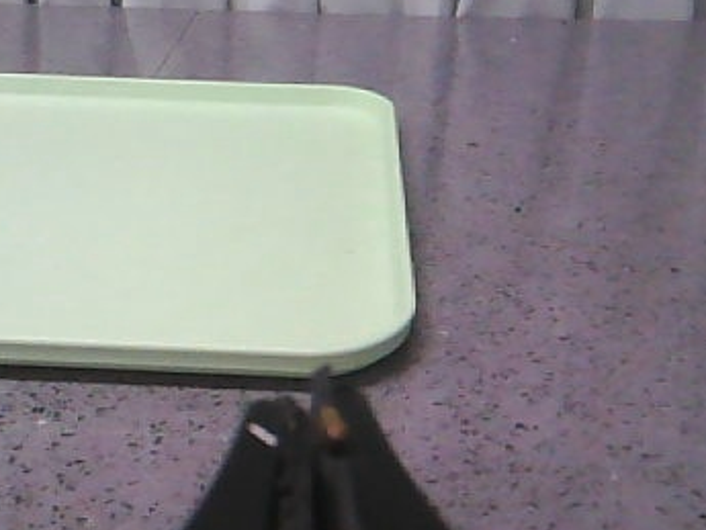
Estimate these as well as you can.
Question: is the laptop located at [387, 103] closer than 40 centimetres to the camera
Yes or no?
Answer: Can't see any laptop

Question: How far from the camera would you say the tray located at [27, 346] is, in cm?
Answer: 29.0

Question: Give the depth of the spot at [35, 443] relative to the camera. (Unit: cm)
Answer: 27.0

